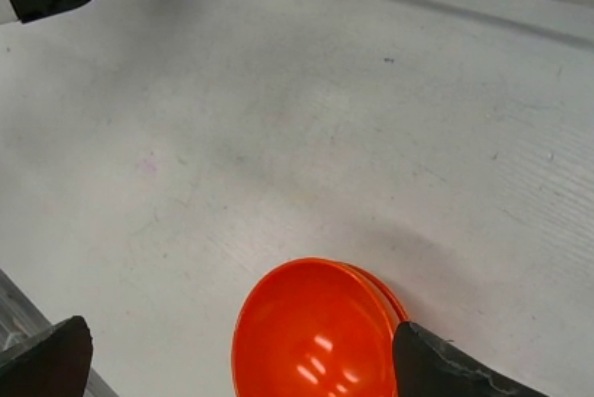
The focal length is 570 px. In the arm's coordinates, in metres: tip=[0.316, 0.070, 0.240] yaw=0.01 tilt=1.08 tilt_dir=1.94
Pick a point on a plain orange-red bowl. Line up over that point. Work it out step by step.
Plain orange-red bowl: at (315, 365)
Going straight down, the gripper lands at: (464, 328)
Offset right in the image: about -0.070 m
Offset up in the image: about -0.022 m
Image right, in the arm's axes = (cos(yaw), sin(yaw)) = (cos(0.01), sin(0.01)) = (1.000, 0.010)
Image up, in the arm's axes = (-sin(yaw), cos(yaw)) = (-0.010, 1.000)
Move = offset right * image right + offset up * image up = -0.070 * (1.000, 0.010) + (-0.022) * (-0.010, 1.000) = (-0.070, -0.023) m
New position = tip + move = (0.316, 0.070) + (-0.070, -0.023) = (0.246, 0.047) m
Length of the move = sqrt((-0.070)^2 + (-0.023)^2) = 0.074 m
Lined up to begin with (within 0.02 m)? 0.074 >= 0.02, so no
